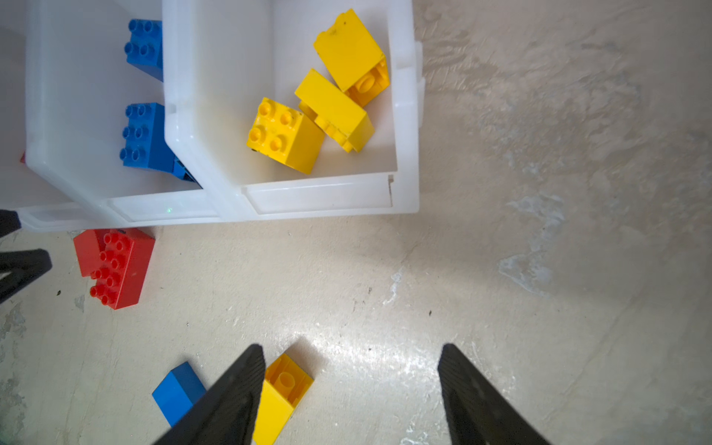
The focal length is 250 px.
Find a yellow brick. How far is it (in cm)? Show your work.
Location: (330, 108)
Opposite edges: (320, 127), (347, 97)
Apparent size = sqrt((347 - 320)**2 + (127 - 97)**2) = 40 px
Real size ~ 2.5 cm
Distance from the camera = focal length * real size / apparent size = 250 * 2.5 / 40 = 15.6 cm
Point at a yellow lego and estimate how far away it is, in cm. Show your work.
Location: (347, 48)
Opposite edges: (331, 75), (376, 43)
Apparent size = sqrt((376 - 331)**2 + (75 - 43)**2) = 55 px
Real size ~ 3.2 cm
Distance from the camera = focal length * real size / apparent size = 250 * 3.2 / 55 = 14.5 cm
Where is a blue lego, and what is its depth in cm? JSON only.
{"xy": [179, 391], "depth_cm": 20.9}
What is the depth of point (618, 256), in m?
0.14
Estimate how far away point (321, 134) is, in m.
0.18
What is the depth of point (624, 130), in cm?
14.5
